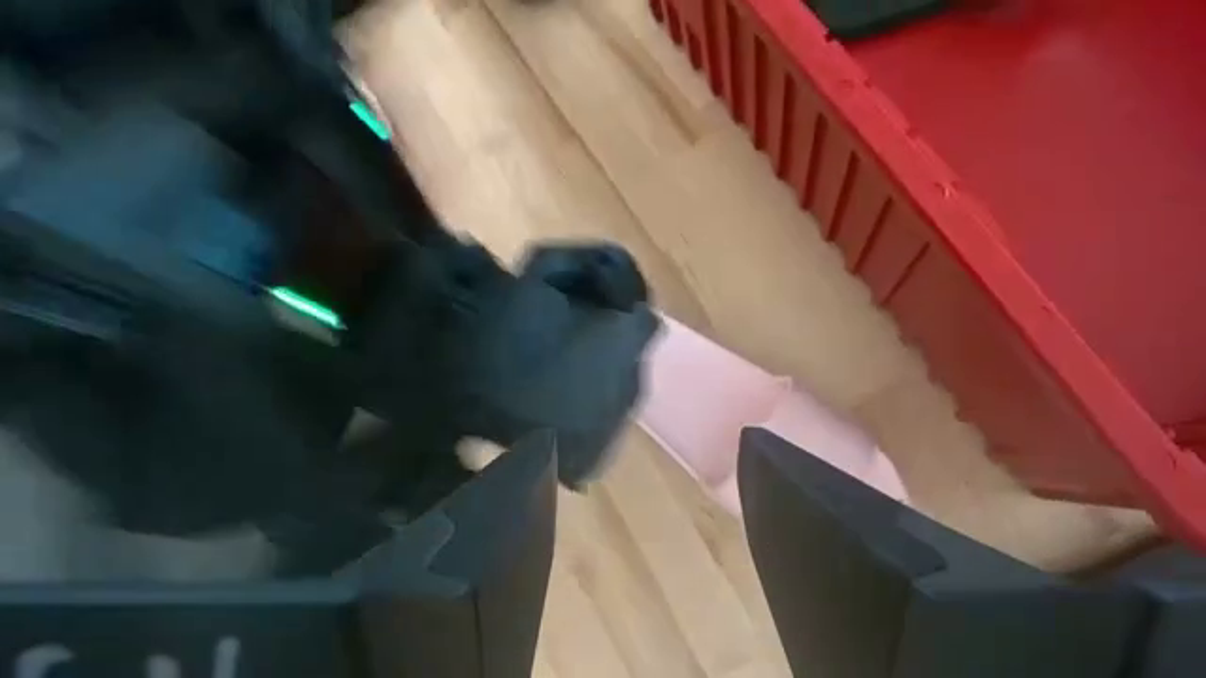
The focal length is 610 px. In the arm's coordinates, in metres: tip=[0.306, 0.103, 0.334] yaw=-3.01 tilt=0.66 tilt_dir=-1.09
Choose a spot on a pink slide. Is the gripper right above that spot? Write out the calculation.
Pink slide: at (713, 394)
Going straight down, the gripper lands at: (742, 488)
Offset right in the picture ≈ -0.016 m
Offset up in the picture ≈ 0.066 m
Picture right, in the arm's axes = (cos(yaw), sin(yaw)) = (cos(-3.01), sin(-3.01)) = (-0.991, -0.131)
Picture up, in the arm's axes = (-sin(yaw), cos(yaw)) = (0.131, -0.991)
Move = offset right × picture right + offset up × picture up = -0.016 × (-0.991, -0.131) + 0.066 × (0.131, -0.991) = (0.025, -0.063) m
New position = tip + move = (0.306, 0.103) + (0.025, -0.063) = (0.331, 0.040) m
Distance to move = √(0.025² + (-0.063)²) = 0.068 m
Lined up (within 0.02 m)? 0.068 ≥ 0.02, so no
